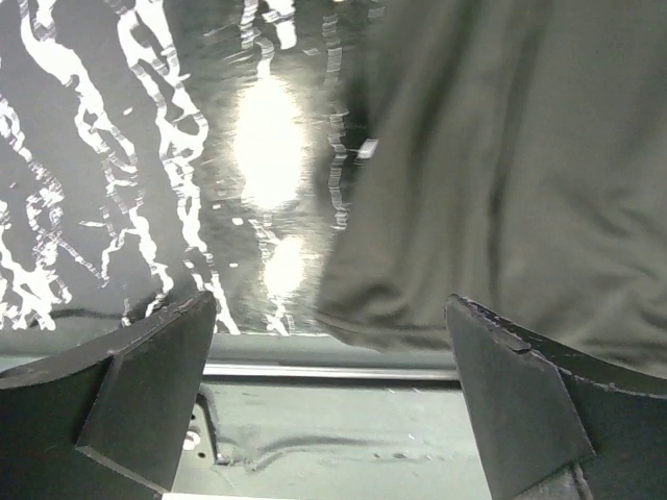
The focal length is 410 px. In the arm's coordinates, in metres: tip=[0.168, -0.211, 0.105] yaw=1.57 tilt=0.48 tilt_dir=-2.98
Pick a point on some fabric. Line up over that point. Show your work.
Fabric: pixel (511, 192)
Going straight down, the gripper lands at: (346, 223)
Offset right in the image ≈ 0.091 m
Offset up in the image ≈ 0.021 m
Image right, in the arm's axes = (cos(yaw), sin(yaw)) = (cos(1.57), sin(1.57)) = (0.001, 1.000)
Image up, in the arm's axes = (-sin(yaw), cos(yaw)) = (-1.000, 0.001)
Move = offset right * image right + offset up * image up = 0.091 * (0.001, 1.000) + 0.021 * (-1.000, 0.001) = (-0.021, 0.091) m
Goal = tip + move = (0.168, -0.211) + (-0.021, 0.091) = (0.147, -0.120) m
Distance to move = sqrt((-0.021)^2 + 0.091^2) = 0.093 m
Lined up before the move (within 0.02 m)? 0.093 >= 0.02, so no
